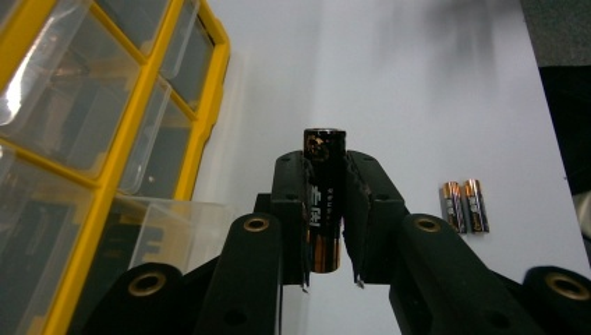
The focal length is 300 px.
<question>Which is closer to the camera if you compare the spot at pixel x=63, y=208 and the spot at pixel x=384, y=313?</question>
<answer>That would be the spot at pixel x=63, y=208.</answer>
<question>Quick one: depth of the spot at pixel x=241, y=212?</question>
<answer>Depth: 327 mm.</answer>
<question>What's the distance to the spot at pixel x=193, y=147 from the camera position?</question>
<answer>Looks like 348 mm.</answer>
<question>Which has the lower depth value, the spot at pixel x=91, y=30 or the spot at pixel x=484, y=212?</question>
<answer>The closer one is the spot at pixel x=91, y=30.</answer>
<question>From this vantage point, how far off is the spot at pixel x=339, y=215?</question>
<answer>Around 94 mm.</answer>
